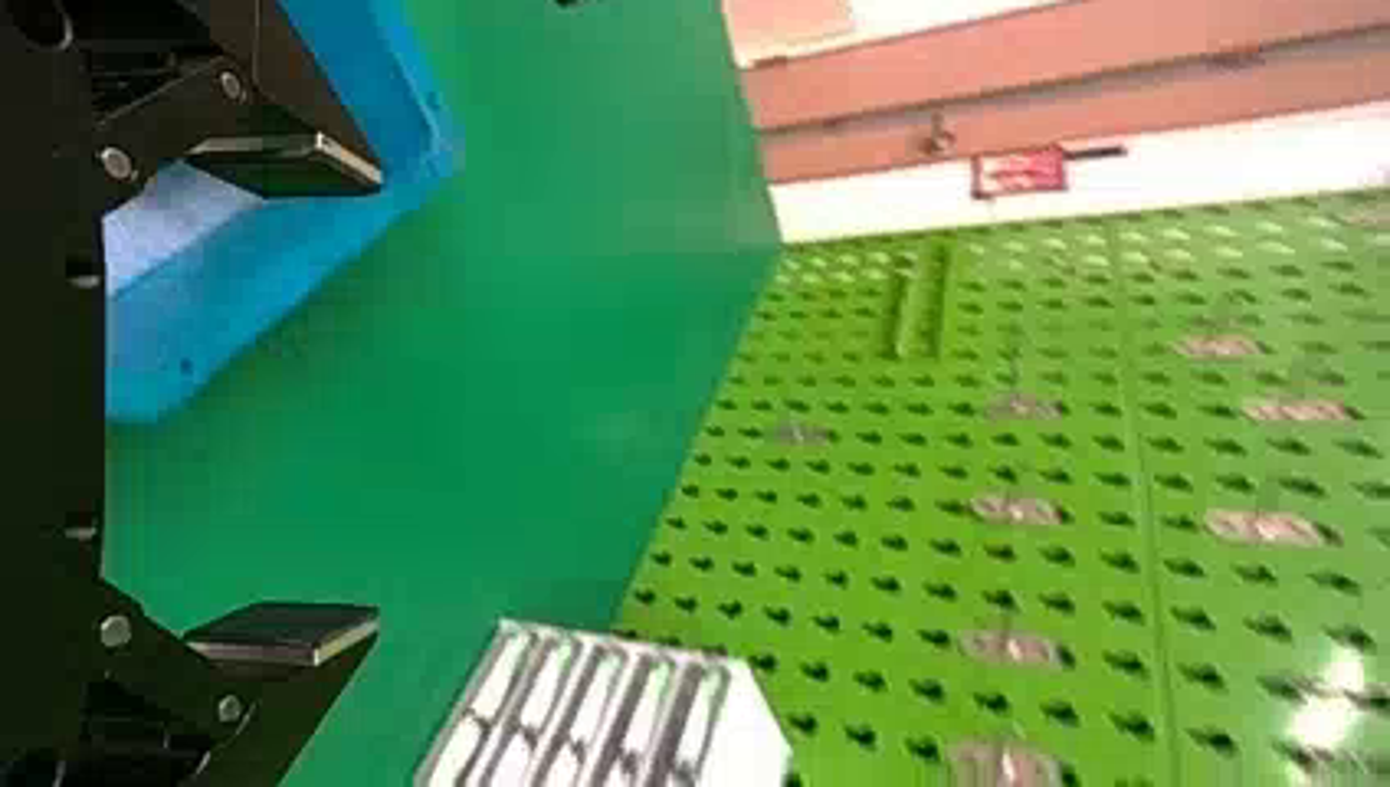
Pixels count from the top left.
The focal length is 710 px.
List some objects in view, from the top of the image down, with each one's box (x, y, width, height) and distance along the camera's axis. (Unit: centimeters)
blue plastic bin: [105, 0, 357, 423]; 33.3 cm
green pegboard: [616, 193, 774, 594]; 68.0 cm

